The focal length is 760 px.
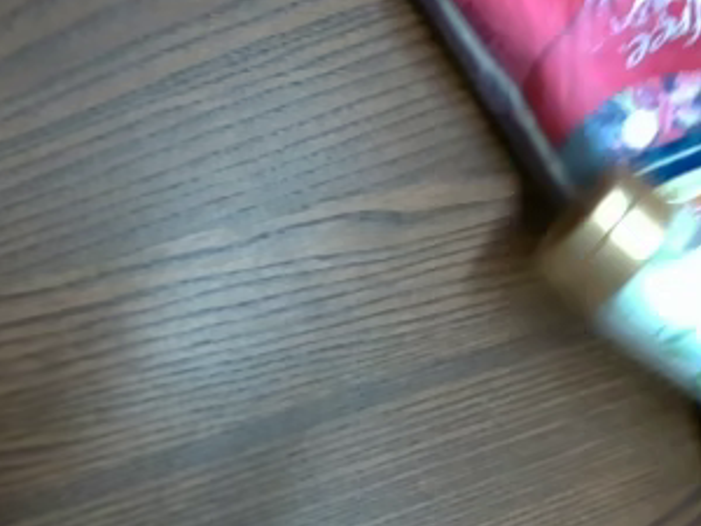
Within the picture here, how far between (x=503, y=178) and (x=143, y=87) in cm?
15.0

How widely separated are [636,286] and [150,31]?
20.1 centimetres

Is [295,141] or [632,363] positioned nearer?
[295,141]

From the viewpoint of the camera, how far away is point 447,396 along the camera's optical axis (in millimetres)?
310

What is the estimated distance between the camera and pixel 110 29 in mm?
288

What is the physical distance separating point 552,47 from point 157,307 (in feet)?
0.563

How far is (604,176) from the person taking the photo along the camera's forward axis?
0.910 feet

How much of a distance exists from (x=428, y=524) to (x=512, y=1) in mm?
203

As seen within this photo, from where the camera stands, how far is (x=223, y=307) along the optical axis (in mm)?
289

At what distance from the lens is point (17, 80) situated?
277 millimetres

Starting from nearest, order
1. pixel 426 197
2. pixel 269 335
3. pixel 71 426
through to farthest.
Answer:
1. pixel 71 426
2. pixel 269 335
3. pixel 426 197

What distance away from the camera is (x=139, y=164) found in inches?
11.25

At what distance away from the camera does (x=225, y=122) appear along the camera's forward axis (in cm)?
29.6

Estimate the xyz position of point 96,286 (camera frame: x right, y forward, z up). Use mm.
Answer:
(-92, 277, -9)

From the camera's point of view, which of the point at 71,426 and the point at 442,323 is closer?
the point at 71,426

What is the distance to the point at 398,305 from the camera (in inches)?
12.13

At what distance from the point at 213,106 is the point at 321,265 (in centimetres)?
7.3

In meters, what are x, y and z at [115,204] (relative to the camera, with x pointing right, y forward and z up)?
(-0.086, 0.282, 0.021)

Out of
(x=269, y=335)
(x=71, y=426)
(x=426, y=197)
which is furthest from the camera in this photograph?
(x=426, y=197)

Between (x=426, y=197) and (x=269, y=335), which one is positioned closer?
(x=269, y=335)

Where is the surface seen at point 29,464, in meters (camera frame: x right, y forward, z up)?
(-0.113, 0.265, -0.071)

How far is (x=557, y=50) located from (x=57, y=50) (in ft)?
0.593

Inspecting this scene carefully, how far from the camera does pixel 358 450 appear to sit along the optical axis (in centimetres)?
29.8
